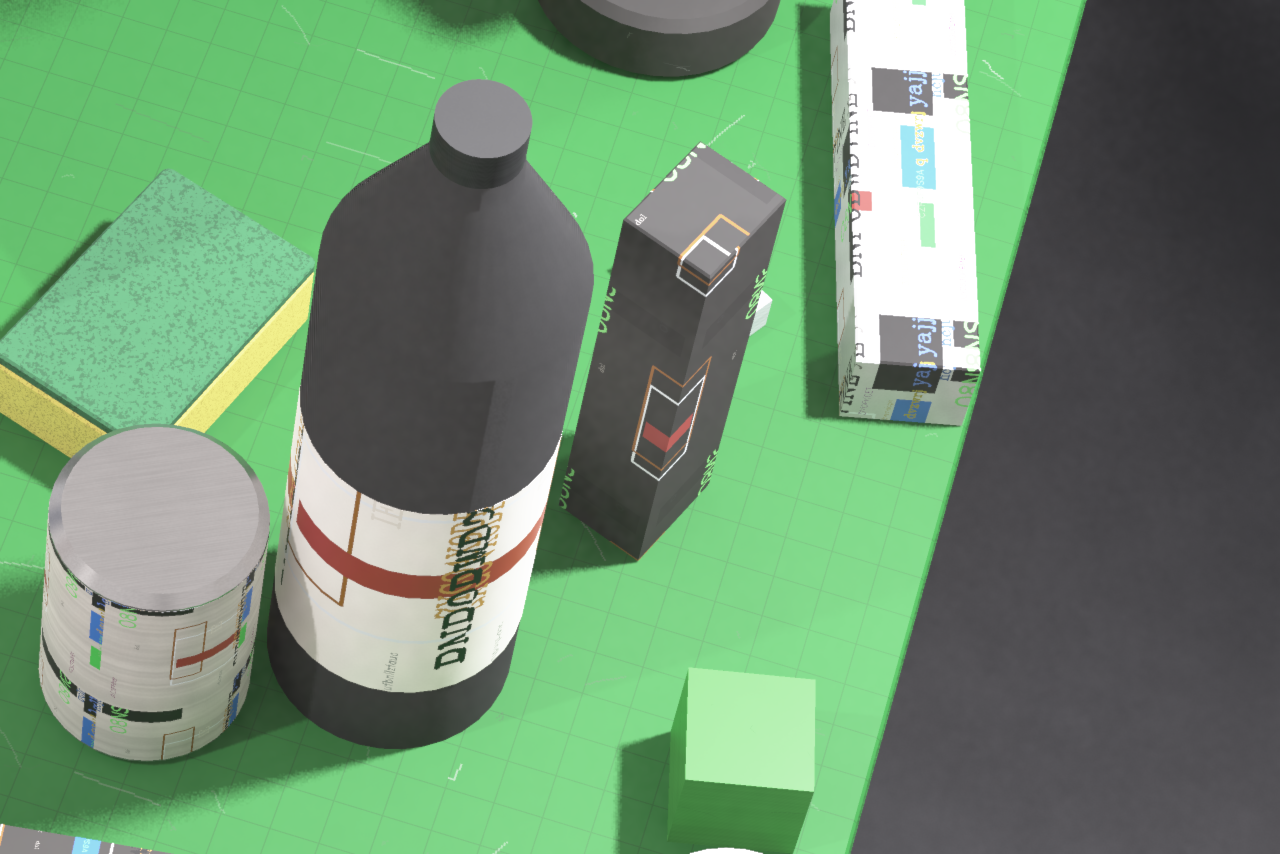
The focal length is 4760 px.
What's the 3D distance the sponge at (155, 320) to the box at (903, 211)? Answer in feet. Leave out the unit.
0.9
Depth reading at the point at (401, 5)? Answer in feet. Leave out the unit.
6.1
From where the camera sits, does the sponge at (155, 320) lie nearer than the point at (1122, 150)?
Yes
depth of the cube at (741, 760)
Answer in feet. Leave out the unit.
5.4
